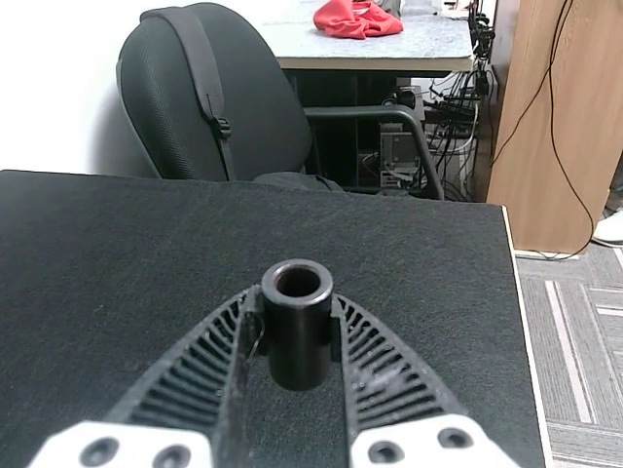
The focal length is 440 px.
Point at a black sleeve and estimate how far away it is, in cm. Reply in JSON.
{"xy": [297, 327], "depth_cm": 11.9}
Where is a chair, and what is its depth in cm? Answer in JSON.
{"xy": [210, 94], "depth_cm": 77.2}
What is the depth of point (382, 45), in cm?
110.1
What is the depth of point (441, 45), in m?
1.072
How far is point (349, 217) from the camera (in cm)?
44.6
